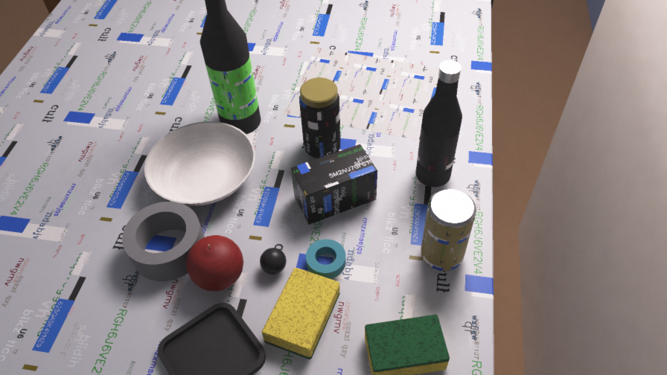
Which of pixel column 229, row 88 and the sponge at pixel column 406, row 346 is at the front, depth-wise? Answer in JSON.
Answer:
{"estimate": "sponge at pixel column 406, row 346"}
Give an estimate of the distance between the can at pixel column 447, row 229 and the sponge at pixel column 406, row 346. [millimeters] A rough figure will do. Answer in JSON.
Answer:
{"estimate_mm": 165}
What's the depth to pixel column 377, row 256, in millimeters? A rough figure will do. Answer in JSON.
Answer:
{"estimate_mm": 886}
